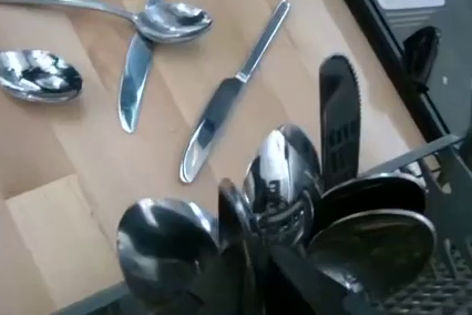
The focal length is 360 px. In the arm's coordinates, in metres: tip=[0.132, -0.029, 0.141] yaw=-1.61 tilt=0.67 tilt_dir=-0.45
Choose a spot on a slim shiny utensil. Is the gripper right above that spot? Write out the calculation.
Slim shiny utensil: at (40, 79)
Spot straight below the gripper: (173, 274)
Offset right in the image ≈ -0.096 m
Offset up in the image ≈ 0.123 m
Image right, in the arm's axes = (cos(yaw), sin(yaw)) = (cos(-1.61), sin(-1.61)) = (-0.039, -0.999)
Image up, in the arm's axes = (-sin(yaw), cos(yaw)) = (0.999, -0.039)
Move = offset right × image right + offset up × image up = -0.096 × (-0.039, -0.999) + 0.123 × (0.999, -0.039) = (0.127, 0.091) m
Goal = tip + move = (0.132, -0.029) + (0.127, 0.091) = (0.259, 0.062) m
Length of the move = √(0.127² + 0.091²) = 0.156 m
Lined up (within 0.02 m)? 0.156 ≥ 0.02, so no
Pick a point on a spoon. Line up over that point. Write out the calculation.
Spoon: at (171, 22)
Spot straight below the gripper: (173, 274)
Offset right in the image ≈ -0.012 m
Offset up in the image ≈ 0.192 m
Image right, in the arm's axes = (cos(yaw), sin(yaw)) = (cos(-1.61), sin(-1.61)) = (-0.039, -0.999)
Image up, in the arm's axes = (-sin(yaw), cos(yaw)) = (0.999, -0.039)
Move = offset right × image right + offset up × image up = -0.012 × (-0.039, -0.999) + 0.192 × (0.999, -0.039) = (0.192, 0.005) m
Goal = tip + move = (0.132, -0.029) + (0.192, 0.005) = (0.324, -0.024) m
Length of the move = √(0.192² + 0.005²) = 0.192 m
Lined up already (within 0.02 m)? 0.192 ≥ 0.02, so no
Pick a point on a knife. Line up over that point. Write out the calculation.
Knife: at (139, 57)
Spot straight below the gripper: (173, 274)
Offset right in the image ≈ -0.033 m
Offset up in the image ≈ 0.169 m
Image right, in the arm's axes = (cos(yaw), sin(yaw)) = (cos(-1.61), sin(-1.61)) = (-0.039, -0.999)
Image up, in the arm's axes = (-sin(yaw), cos(yaw)) = (0.999, -0.039)
Move = offset right × image right + offset up × image up = -0.033 × (-0.039, -0.999) + 0.169 × (0.999, -0.039) = (0.170, 0.026) m
Goal = tip + move = (0.132, -0.029) + (0.170, 0.026) = (0.302, -0.003) m
Length of the move = √(0.170² + 0.026²) = 0.172 m
Lined up already (within 0.02 m)? 0.172 ≥ 0.02, so no
